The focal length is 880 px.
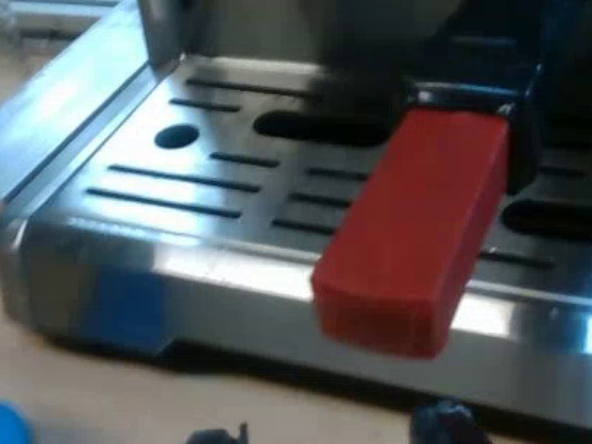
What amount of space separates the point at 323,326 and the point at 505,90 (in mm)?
54

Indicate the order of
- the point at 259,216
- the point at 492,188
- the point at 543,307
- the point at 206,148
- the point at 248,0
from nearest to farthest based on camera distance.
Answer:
the point at 492,188 < the point at 543,307 < the point at 259,216 < the point at 206,148 < the point at 248,0

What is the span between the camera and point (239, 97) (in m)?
0.375

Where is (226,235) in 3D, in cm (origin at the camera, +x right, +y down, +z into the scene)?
(-2.4, 0.5, 30.5)

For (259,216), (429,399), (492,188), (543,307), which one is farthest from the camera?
(259,216)

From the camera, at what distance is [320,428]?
11.92 inches

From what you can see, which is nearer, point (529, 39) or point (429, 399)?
point (529, 39)

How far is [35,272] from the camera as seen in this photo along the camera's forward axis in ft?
1.081

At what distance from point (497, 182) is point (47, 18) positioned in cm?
44.3

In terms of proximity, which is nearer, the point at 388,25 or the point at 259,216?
the point at 259,216

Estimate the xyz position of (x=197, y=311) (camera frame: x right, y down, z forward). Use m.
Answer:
(-0.034, 0.031, 0.303)

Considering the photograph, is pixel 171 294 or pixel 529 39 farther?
pixel 171 294

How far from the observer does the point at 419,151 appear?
0.157 metres

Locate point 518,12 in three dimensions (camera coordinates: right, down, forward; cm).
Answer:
(4.4, -4.1, 17.9)

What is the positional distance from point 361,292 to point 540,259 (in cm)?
15.1

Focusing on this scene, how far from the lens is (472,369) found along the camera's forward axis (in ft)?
0.872

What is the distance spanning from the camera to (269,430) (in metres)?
0.307

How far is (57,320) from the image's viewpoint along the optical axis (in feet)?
1.104

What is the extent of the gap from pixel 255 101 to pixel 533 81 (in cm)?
21.9

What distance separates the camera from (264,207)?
313mm

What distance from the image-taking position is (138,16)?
1.532ft

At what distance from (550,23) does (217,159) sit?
0.615 ft

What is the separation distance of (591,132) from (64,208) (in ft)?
0.634
